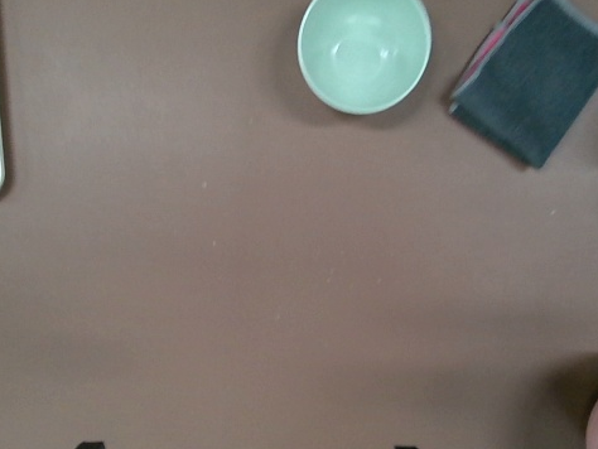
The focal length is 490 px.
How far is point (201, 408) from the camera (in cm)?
57.2
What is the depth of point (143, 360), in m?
0.56
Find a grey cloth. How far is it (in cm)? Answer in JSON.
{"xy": [530, 87], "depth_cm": 48.1}
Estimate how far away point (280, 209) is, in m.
0.53
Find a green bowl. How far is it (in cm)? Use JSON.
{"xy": [365, 30], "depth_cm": 48.2}
